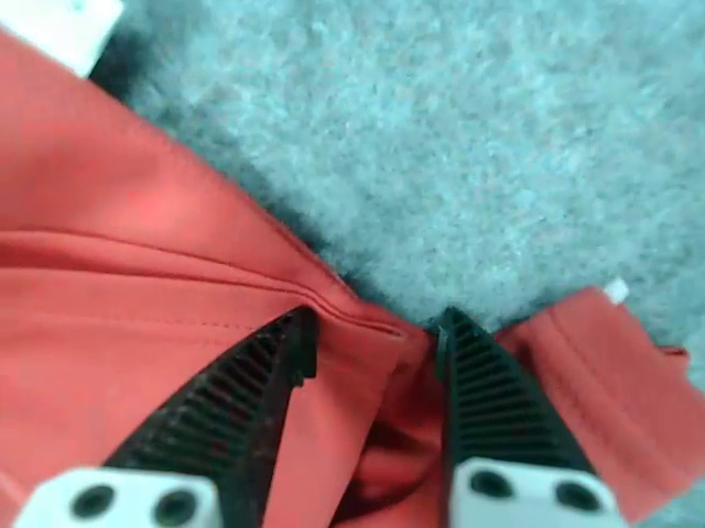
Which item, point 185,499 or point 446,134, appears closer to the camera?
point 185,499

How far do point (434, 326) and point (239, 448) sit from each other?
0.177 feet

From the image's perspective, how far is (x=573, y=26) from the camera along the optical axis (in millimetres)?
82

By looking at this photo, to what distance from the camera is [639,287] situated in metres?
0.107

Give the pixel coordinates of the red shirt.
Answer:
(144, 319)

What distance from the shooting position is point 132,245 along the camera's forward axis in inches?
4.37

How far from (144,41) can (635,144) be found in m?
0.091

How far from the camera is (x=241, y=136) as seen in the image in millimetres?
100

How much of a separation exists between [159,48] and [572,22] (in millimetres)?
72

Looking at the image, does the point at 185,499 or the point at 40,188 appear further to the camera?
the point at 40,188

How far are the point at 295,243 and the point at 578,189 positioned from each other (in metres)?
0.058

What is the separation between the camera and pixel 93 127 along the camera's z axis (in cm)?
10.0

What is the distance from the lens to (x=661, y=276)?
0.105 m

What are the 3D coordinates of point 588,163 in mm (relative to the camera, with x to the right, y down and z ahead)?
(45, -17, 94)

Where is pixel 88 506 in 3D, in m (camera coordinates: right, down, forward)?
(-0.037, 0.036, 0.073)

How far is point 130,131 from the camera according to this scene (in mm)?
100

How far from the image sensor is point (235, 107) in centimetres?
9.7

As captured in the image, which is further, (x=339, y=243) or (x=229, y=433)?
(x=339, y=243)
